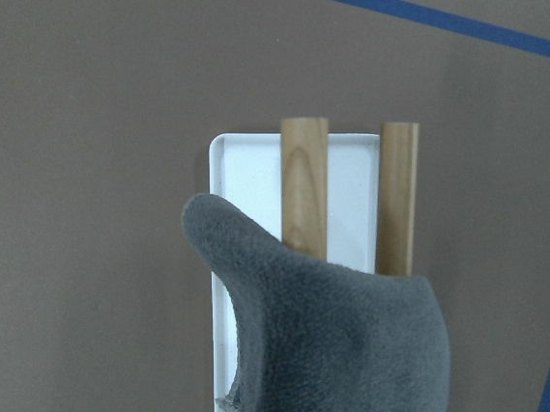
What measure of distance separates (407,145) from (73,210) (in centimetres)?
19.5

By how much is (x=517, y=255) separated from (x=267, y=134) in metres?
0.183

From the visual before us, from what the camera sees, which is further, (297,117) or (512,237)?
(512,237)

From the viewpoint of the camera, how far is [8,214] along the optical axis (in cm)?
26.1

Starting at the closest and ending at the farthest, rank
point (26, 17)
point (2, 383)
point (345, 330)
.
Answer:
1. point (345, 330)
2. point (26, 17)
3. point (2, 383)

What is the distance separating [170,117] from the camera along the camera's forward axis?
263 mm

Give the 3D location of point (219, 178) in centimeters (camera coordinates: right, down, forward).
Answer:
(-3.2, -1.6, 26.6)

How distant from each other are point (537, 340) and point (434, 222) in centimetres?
11.5

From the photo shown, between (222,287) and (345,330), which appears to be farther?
(222,287)

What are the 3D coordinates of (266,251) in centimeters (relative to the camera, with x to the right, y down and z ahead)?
(-0.3, 1.4, 14.3)

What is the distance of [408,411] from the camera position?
5.57 inches

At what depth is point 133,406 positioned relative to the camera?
0.282 meters

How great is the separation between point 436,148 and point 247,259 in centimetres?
18.0

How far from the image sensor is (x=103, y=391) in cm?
27.9

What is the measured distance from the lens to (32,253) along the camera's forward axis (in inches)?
10.44

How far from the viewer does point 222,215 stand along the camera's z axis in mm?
168

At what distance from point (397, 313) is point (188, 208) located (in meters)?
0.092

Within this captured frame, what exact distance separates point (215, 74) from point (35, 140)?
0.108 m

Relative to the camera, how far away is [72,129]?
0.259 metres

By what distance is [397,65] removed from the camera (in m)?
0.270

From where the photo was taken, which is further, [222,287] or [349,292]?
[222,287]

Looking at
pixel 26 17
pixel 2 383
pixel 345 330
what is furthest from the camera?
pixel 2 383

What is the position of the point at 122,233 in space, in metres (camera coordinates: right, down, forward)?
(-0.090, 0.016, 0.268)
